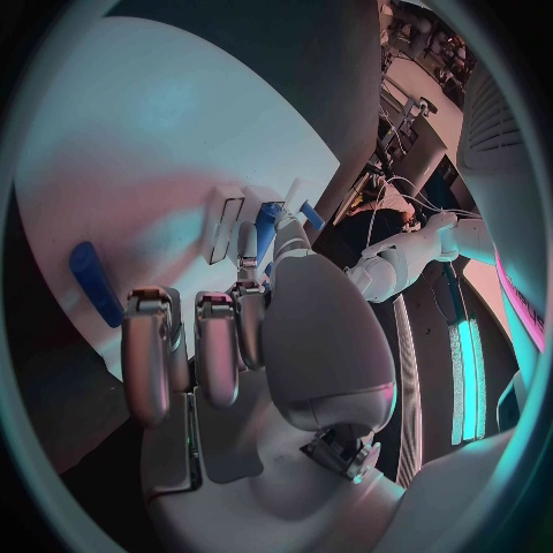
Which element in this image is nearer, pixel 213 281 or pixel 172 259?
pixel 172 259

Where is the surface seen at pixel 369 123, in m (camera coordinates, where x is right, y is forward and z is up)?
(0.212, 0.238, 0.269)

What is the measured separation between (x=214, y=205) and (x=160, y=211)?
0.038 m

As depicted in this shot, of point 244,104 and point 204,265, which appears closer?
point 244,104

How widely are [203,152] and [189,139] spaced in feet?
0.038

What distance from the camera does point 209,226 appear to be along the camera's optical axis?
11.0 centimetres

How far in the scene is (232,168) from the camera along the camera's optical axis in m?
0.096

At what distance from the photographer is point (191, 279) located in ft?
0.460

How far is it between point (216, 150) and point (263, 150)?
0.043 m

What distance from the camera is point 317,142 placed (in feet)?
0.504

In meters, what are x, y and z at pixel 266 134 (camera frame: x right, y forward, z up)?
(-0.004, 0.096, 0.084)

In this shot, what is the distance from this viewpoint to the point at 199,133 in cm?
6.2

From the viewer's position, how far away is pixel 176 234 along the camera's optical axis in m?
0.093

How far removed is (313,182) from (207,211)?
0.183 metres

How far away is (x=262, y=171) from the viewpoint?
121 mm

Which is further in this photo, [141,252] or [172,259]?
[172,259]

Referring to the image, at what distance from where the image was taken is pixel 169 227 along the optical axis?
0.085 meters

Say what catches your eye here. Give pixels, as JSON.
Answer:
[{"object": "bar", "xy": [93, 282]}]
